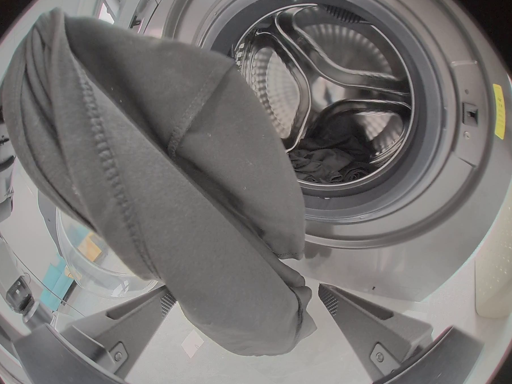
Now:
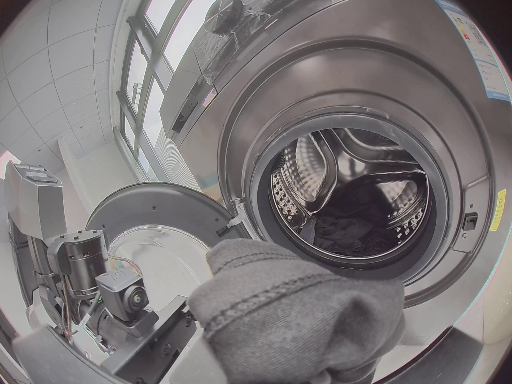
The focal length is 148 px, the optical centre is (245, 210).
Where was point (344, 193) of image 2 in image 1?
[319, 125]
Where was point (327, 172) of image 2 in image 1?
[300, 100]
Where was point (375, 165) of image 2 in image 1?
[353, 90]
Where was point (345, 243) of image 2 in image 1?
[320, 174]
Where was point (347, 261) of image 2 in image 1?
[321, 188]
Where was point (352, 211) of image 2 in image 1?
[329, 143]
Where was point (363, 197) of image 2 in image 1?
[341, 128]
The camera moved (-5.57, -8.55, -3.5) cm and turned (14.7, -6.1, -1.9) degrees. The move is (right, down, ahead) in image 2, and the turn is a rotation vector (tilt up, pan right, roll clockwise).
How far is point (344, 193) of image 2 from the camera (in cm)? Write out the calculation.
Match in image 1: (319, 125)
Lens distortion: too large to triangulate
Depth by eye ≈ 40.8 cm
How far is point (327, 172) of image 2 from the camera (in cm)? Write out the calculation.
Match in image 1: (300, 100)
Lens distortion: too large to triangulate
Depth by eye ≈ 40.9 cm
